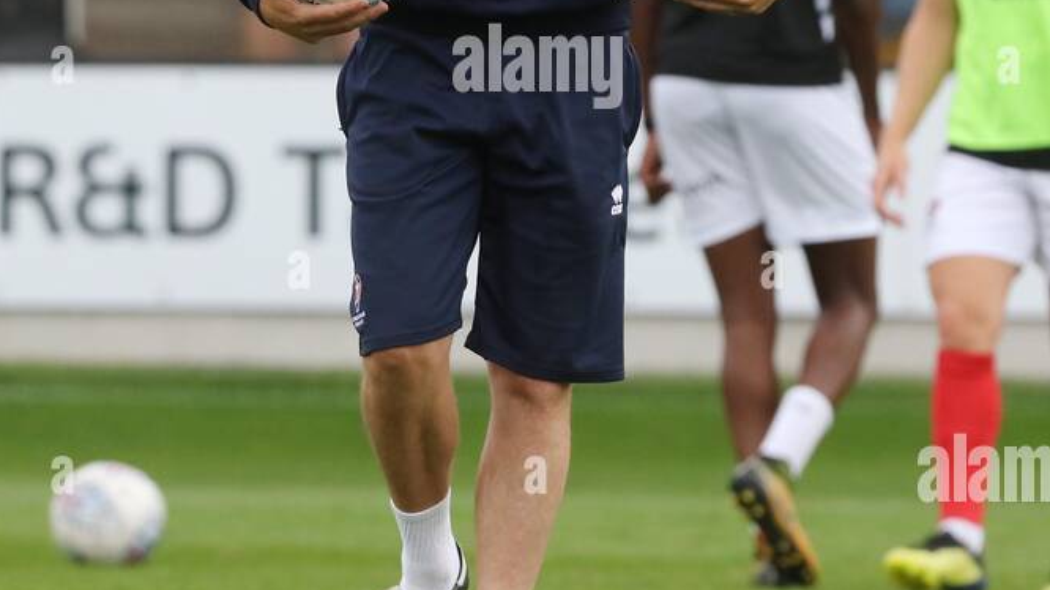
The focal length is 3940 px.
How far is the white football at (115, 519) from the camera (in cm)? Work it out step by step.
Endpoints: (48, 512), (167, 512)
Real size ≈ 31.5 cm
Apparent size = 167 - 48 = 119 px
Depth = focal length × real size / apparent size = 3940 × 31.5 / 119 = 1042.9 cm
